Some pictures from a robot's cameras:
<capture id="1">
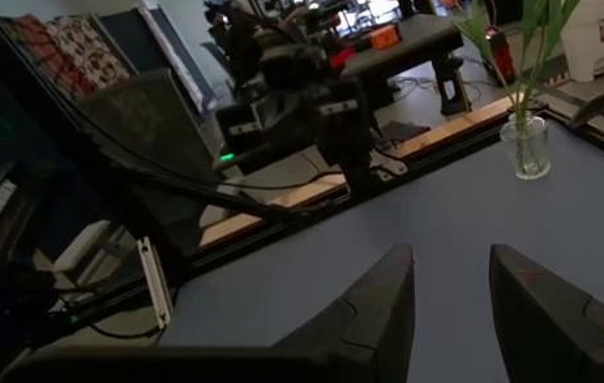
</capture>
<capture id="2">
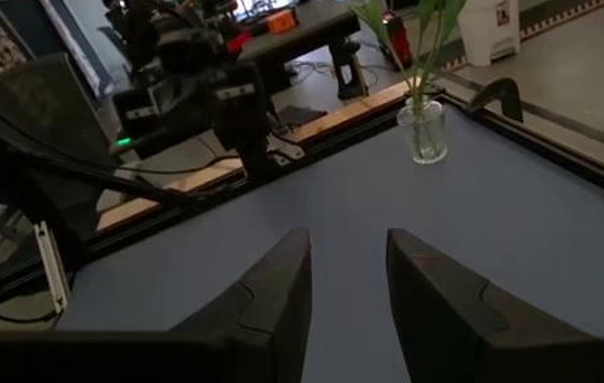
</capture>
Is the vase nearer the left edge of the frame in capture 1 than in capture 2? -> no
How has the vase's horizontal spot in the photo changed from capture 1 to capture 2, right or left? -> left
